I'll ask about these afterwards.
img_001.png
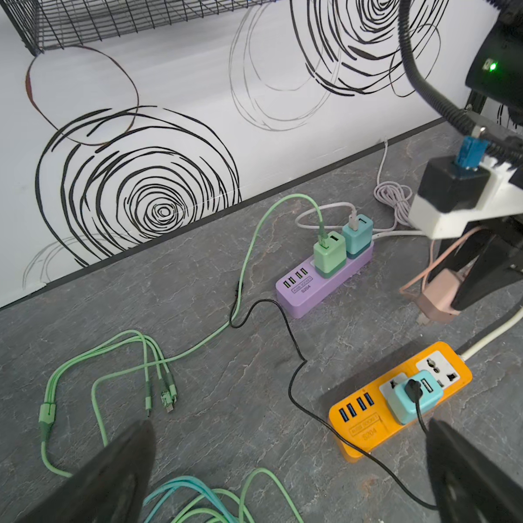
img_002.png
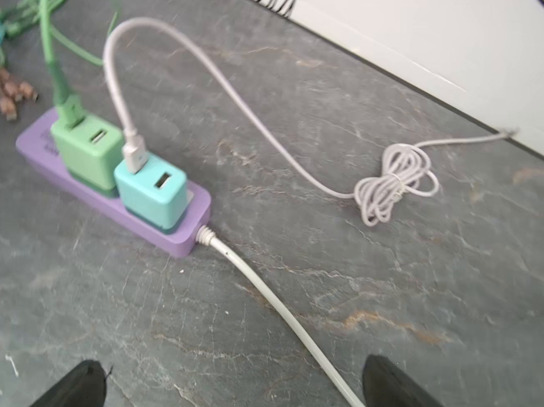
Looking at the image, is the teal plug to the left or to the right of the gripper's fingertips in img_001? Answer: right
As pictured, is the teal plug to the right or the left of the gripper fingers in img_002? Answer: left
